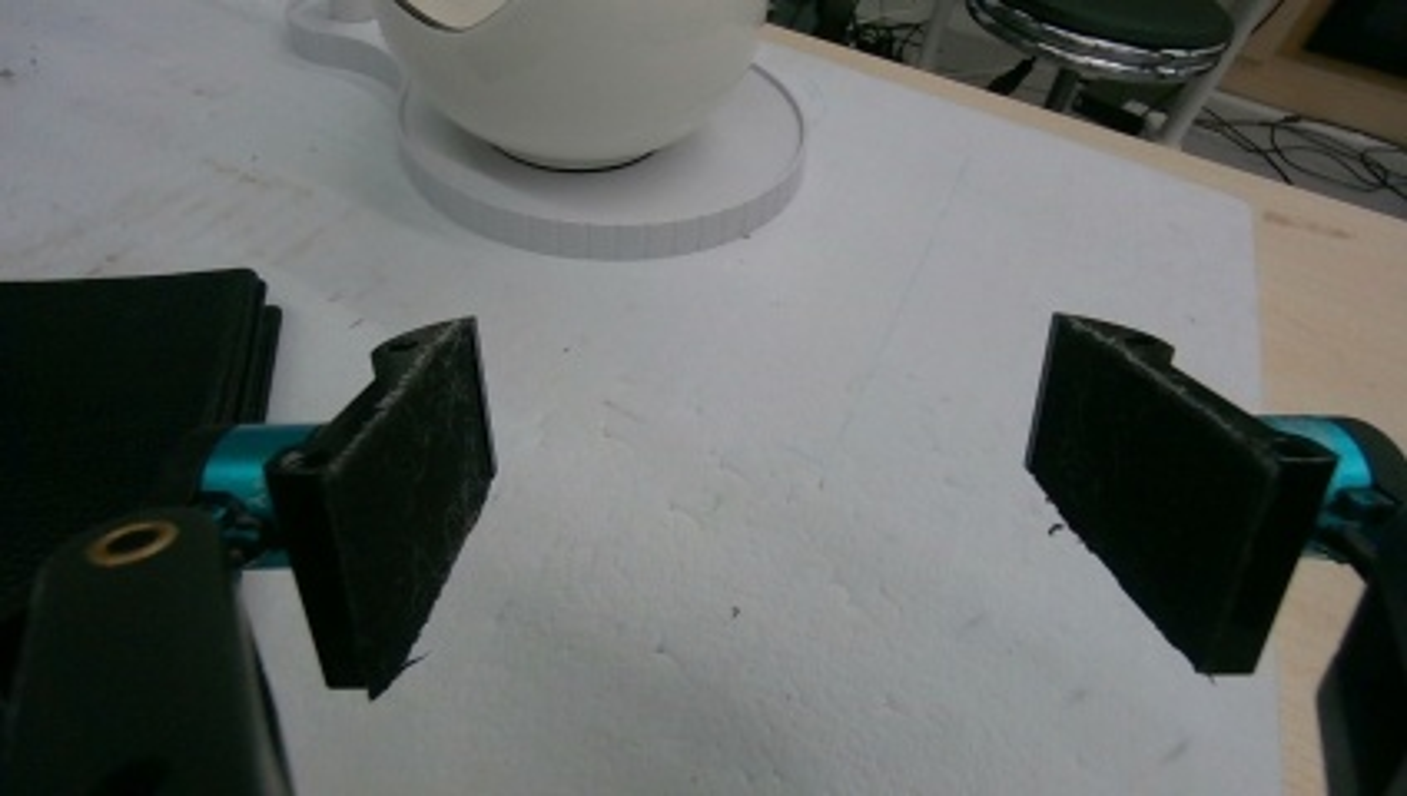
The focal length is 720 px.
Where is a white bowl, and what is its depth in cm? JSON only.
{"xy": [579, 81], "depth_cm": 21.6}
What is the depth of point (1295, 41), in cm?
202.0
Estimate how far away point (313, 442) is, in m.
0.075
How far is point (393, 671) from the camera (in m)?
0.079
